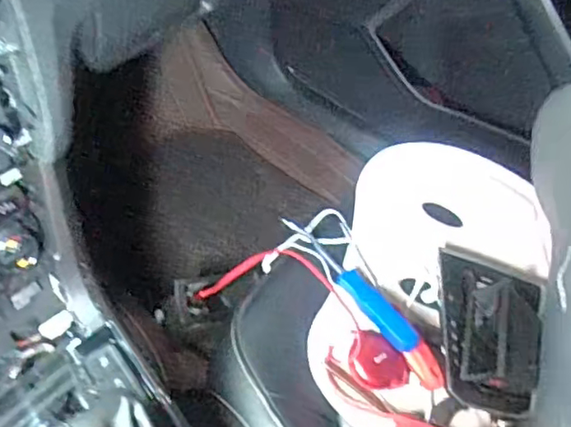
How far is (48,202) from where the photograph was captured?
507 mm

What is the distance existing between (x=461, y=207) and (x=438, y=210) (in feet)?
0.097

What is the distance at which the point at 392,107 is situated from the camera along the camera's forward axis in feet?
3.274

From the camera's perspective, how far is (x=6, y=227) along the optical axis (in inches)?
19.62

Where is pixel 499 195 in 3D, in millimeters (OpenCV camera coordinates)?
(250, -22, 714)

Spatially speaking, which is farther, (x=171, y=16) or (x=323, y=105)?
(x=323, y=105)

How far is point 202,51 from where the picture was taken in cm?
107.9

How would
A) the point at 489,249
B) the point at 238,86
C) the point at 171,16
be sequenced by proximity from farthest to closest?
the point at 238,86, the point at 489,249, the point at 171,16

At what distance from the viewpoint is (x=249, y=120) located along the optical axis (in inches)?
44.75

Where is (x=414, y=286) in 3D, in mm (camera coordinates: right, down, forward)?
(139, 80, 659)

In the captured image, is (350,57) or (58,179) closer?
(58,179)

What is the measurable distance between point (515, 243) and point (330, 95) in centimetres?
47.1

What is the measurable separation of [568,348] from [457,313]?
118 millimetres

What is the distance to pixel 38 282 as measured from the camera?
600 millimetres

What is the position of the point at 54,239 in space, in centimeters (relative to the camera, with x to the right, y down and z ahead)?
(-20.0, 2.2, 52.8)

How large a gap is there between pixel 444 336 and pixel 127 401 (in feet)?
1.111

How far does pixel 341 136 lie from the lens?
3.535 feet

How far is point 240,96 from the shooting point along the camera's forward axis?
1.122 metres

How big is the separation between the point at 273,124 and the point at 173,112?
18.4 centimetres

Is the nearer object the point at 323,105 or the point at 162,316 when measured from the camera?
the point at 162,316

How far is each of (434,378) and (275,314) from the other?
0.573 ft

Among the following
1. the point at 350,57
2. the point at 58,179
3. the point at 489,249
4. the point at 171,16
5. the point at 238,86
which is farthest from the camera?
the point at 238,86

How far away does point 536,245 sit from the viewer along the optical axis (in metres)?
0.698
